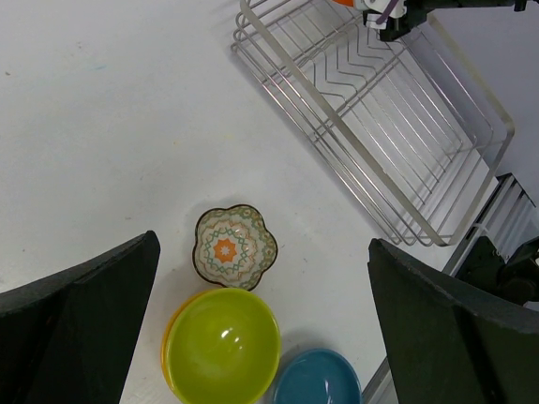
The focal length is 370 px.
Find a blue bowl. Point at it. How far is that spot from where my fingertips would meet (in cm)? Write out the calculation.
Where the fingertips would meet: at (262, 244), depth ≈ 14.9 cm
Blue bowl: at (317, 390), depth ≈ 44.2 cm
Forward = object depth − fingertip depth = 44.2 − 14.9 = 29.3 cm
Right of the fingertips ≈ 5.5 cm
Down from the fingertips ≈ 21.2 cm
Total distance = √(forward² + right² + down²) = √(29.3² + 5.5² + 21.2²) = 36.6 cm
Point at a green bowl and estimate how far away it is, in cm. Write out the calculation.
Position in the image: (223, 346)
Opposite edges: (166, 359), (280, 345)
Apparent span = √((280 − 166)² + (359 − 345)²) = 115 px
Actual span ≈ 11.0 cm
Distance from the camera = focal length × actual span / apparent span = 370 × 11.0 / 115 = 35.4 cm
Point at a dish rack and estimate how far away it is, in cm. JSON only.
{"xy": [414, 135], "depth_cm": 63.8}
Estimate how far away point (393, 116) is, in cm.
62.3
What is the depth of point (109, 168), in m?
0.402
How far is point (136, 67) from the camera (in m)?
0.445
